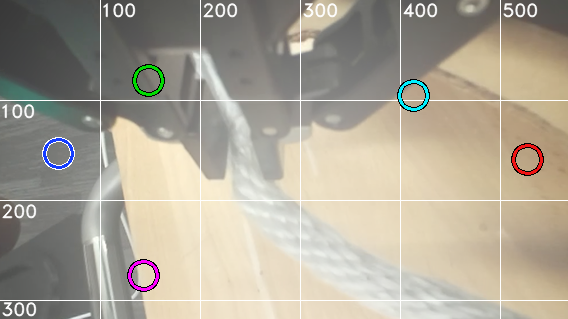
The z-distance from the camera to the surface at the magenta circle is 244 millimetres.
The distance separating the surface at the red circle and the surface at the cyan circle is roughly 59 millimetres.
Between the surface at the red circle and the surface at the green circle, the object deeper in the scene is the surface at the red circle.
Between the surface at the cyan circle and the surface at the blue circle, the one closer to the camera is the surface at the cyan circle.
